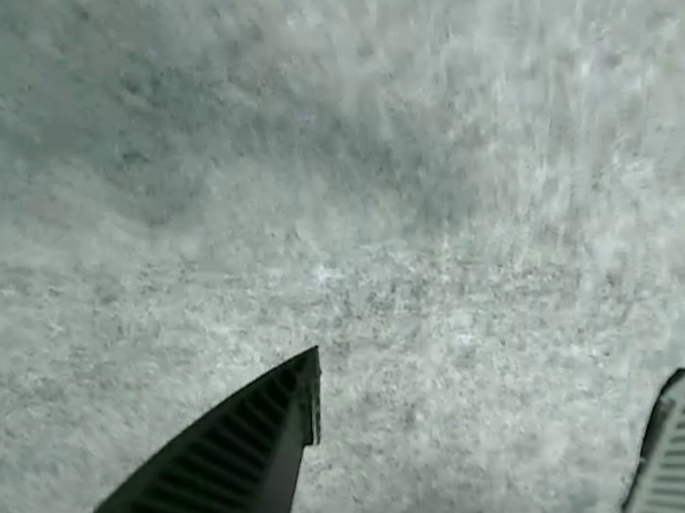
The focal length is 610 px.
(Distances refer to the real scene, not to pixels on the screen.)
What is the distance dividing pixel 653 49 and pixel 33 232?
0.15 metres

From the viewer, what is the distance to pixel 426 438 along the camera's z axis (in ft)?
0.58

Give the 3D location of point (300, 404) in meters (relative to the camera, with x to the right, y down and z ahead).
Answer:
(-0.008, 0.028, 0.114)

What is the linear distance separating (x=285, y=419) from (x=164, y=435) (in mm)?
87

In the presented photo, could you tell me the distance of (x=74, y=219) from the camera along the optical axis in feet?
0.51

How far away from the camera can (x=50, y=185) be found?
15.1 cm

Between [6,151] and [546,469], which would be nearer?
[6,151]

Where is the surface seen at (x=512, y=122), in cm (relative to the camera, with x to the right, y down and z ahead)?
(3.9, -3.1, 14.2)

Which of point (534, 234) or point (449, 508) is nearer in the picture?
point (534, 234)

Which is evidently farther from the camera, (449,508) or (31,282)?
(449,508)

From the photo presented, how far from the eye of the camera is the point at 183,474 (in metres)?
0.09

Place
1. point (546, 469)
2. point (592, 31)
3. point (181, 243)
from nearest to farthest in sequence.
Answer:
1. point (592, 31)
2. point (181, 243)
3. point (546, 469)

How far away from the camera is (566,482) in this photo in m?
0.18

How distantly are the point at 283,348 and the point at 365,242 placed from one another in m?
0.04

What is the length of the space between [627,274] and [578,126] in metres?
0.04

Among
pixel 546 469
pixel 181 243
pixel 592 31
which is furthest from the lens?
pixel 546 469

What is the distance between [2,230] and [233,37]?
0.251 ft

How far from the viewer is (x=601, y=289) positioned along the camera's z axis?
15.7cm

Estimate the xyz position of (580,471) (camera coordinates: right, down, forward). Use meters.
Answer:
(0.071, 0.065, 0.180)

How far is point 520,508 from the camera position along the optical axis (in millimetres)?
186

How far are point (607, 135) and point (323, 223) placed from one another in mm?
69

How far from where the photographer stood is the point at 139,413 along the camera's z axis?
176mm

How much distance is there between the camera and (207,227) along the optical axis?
15.4cm
